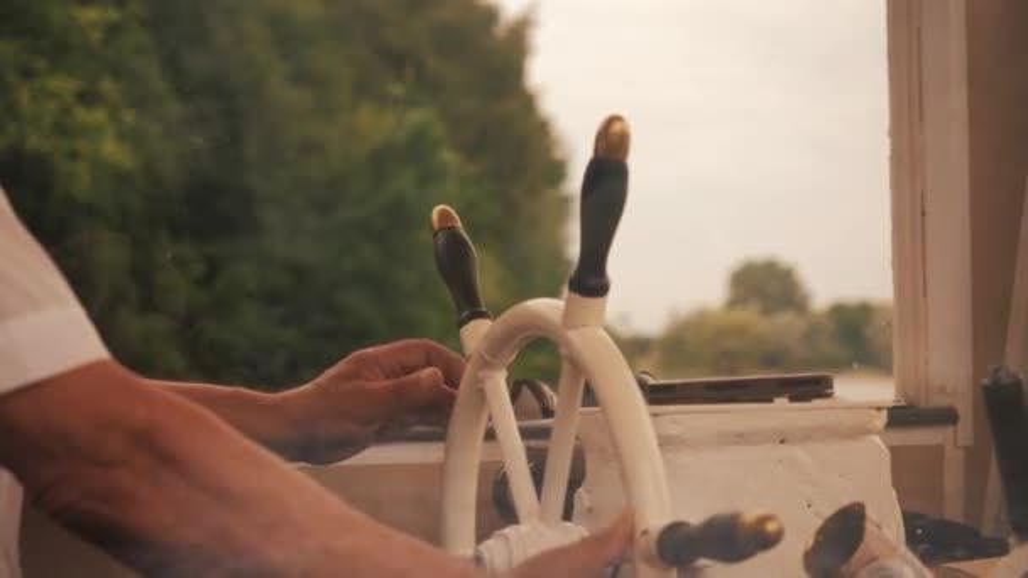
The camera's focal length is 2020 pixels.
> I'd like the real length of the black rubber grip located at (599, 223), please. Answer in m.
Best guess, 0.11 meters.
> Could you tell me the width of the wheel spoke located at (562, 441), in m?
Close to 0.02 meters.
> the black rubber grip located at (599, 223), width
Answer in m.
Around 0.03 meters across.
